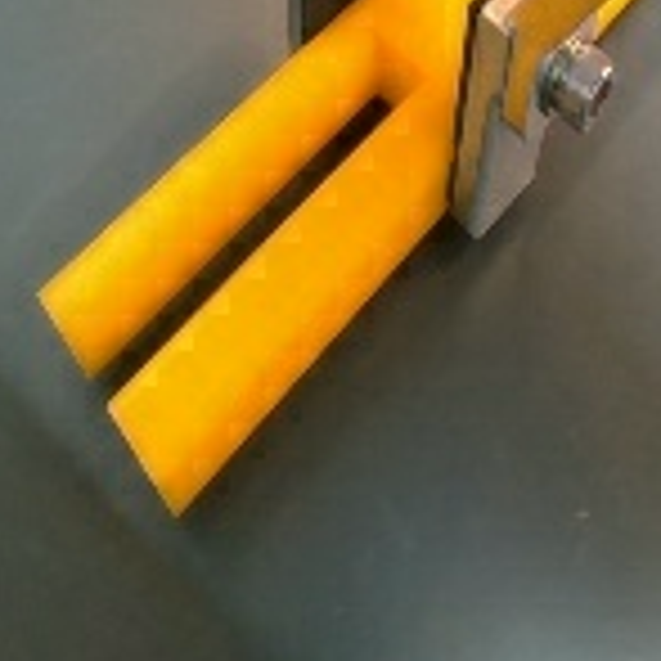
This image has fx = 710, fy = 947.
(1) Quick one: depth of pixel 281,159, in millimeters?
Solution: 135
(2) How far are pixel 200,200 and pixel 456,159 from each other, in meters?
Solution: 0.047
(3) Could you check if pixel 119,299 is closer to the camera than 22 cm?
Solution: Yes
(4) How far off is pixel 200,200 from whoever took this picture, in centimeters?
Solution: 13.0
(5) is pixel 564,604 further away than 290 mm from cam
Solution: No
